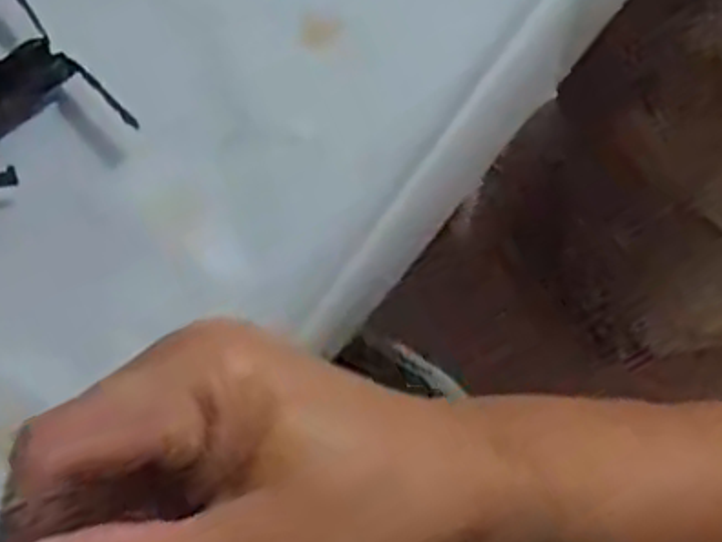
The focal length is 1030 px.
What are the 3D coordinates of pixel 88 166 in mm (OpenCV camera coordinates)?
(-91, -35, 336)

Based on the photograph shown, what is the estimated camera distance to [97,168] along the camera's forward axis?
33.6cm

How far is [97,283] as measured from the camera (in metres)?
0.32

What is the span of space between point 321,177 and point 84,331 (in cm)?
9.1

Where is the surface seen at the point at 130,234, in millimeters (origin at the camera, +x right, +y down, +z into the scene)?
(-75, -12, 328)

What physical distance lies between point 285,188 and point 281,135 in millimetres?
21

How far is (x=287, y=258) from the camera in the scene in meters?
0.33

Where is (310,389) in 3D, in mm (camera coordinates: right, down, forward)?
(-12, 27, 236)

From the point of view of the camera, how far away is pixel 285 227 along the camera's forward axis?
33.1cm

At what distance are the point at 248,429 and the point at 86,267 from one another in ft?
0.41

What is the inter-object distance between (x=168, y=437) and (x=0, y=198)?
146mm

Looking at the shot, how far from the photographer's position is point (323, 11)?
369 millimetres

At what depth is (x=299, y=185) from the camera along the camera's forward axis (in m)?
0.34

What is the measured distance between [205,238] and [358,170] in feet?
0.19

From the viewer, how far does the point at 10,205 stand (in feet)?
1.08

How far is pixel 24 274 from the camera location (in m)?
0.32

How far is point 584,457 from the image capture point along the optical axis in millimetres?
267
